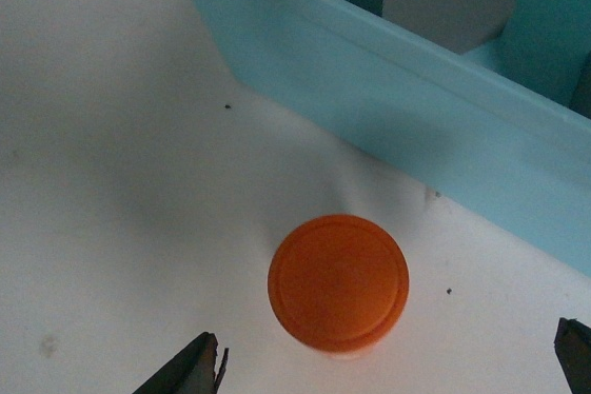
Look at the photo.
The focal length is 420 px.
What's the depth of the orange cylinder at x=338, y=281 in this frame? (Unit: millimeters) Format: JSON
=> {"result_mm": 142}
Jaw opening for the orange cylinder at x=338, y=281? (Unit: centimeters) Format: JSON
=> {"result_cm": 4.8}
